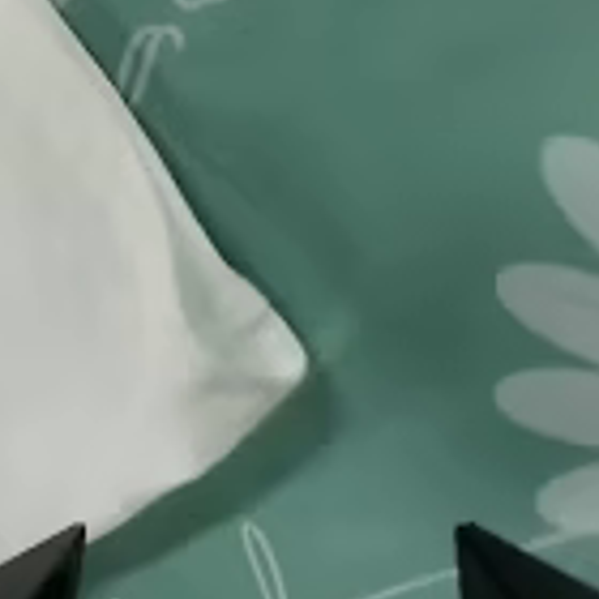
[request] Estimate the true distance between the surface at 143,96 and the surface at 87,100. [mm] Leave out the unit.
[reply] 17
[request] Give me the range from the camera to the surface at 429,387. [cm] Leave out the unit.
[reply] 20.0
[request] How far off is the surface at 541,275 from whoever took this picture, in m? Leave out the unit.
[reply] 0.179
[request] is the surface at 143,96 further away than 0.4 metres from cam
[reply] Nope
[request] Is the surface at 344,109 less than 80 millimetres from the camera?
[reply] Nope
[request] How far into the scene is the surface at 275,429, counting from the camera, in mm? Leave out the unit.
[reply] 228
